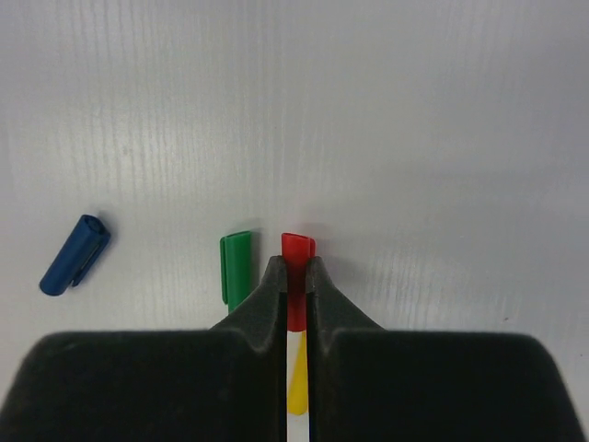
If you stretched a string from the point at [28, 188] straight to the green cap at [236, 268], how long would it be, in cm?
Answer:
10.1 cm
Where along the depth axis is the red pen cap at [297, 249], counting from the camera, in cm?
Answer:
13.9 cm
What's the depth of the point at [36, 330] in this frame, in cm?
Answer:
17.7 cm
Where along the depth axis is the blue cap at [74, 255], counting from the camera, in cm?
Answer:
15.7 cm
